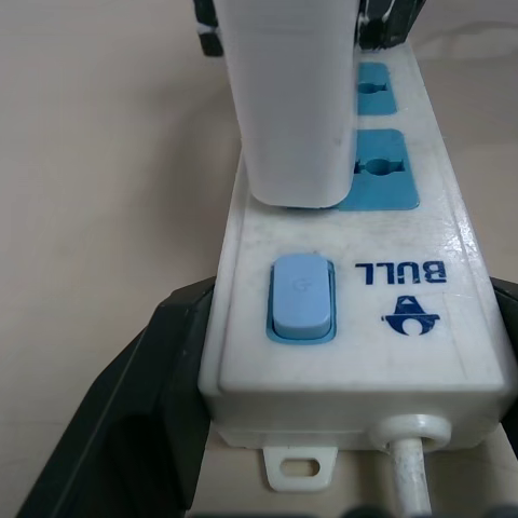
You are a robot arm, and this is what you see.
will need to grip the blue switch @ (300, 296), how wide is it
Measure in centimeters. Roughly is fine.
1 cm

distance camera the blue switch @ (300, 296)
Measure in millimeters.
79 mm

